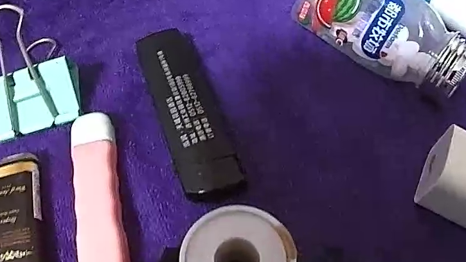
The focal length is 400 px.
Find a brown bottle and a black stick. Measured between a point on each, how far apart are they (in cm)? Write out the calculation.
Brown bottle: pixel (18, 253), depth ~ 11.5 cm
Black stick: pixel (189, 112), depth ~ 14.1 cm
Offset in the image plane ~ 7.5 cm
Depth offset = 14.1 - 11.5 = 2.6 cm
Distance = sqrt(offset in the image plane**2 + depth offset**2) = sqrt(7.5**2 + 2.6**2) = 7.9 cm
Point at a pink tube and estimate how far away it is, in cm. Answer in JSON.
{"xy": [100, 215], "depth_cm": 12.1}
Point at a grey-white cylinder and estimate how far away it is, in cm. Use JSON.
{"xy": [237, 261], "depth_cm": 10.8}
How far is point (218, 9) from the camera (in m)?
0.181
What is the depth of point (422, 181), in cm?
14.1
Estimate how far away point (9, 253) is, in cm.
11.4
